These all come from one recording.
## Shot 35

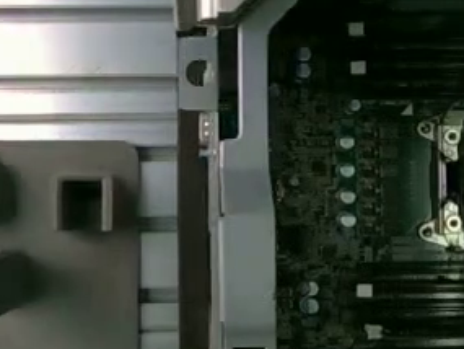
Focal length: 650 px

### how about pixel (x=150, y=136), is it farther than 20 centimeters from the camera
yes

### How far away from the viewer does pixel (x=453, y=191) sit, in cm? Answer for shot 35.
about 35.2 centimeters

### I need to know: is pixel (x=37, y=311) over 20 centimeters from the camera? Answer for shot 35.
yes

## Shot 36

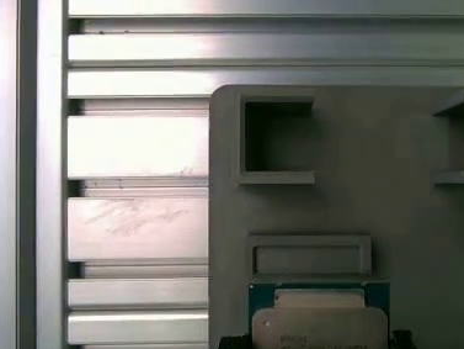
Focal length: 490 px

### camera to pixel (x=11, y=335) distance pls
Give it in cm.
about 25.0 centimeters

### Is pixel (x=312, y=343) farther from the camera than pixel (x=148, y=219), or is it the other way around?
pixel (x=148, y=219)

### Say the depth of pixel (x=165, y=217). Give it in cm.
about 24.5 centimeters

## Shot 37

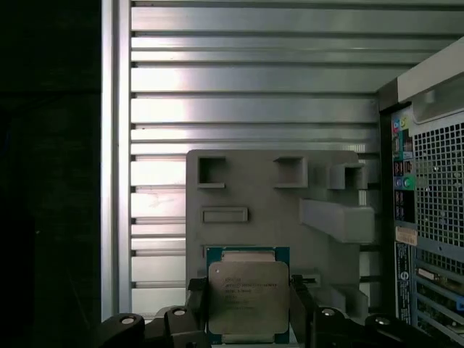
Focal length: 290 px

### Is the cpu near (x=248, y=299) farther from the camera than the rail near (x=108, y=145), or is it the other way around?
the rail

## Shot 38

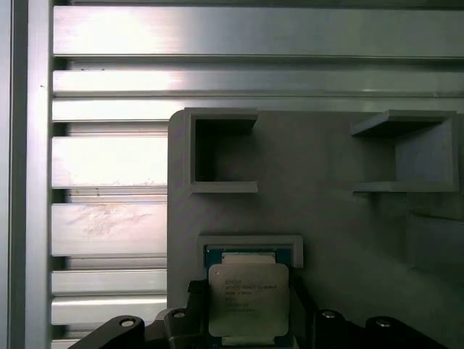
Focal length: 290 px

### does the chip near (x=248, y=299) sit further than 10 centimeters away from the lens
yes

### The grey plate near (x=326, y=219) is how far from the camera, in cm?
about 16.8 centimeters

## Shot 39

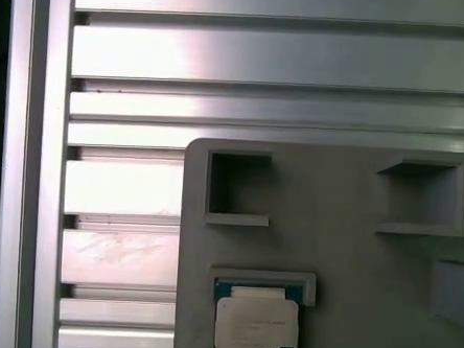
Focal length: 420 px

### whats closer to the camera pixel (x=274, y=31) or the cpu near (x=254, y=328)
the cpu near (x=254, y=328)

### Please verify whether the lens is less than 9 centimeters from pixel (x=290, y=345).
no

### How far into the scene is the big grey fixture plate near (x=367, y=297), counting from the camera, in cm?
about 22.4 centimeters

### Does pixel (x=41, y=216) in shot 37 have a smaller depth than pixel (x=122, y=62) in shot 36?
no

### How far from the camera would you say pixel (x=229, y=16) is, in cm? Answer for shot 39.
about 25.1 centimeters

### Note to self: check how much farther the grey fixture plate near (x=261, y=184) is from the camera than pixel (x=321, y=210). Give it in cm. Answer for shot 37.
about 7.2 centimeters

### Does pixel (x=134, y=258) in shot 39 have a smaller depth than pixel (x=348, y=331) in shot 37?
no

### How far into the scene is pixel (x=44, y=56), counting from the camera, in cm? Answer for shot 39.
about 25.4 centimeters

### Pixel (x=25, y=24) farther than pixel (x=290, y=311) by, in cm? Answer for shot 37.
about 104.2 centimeters

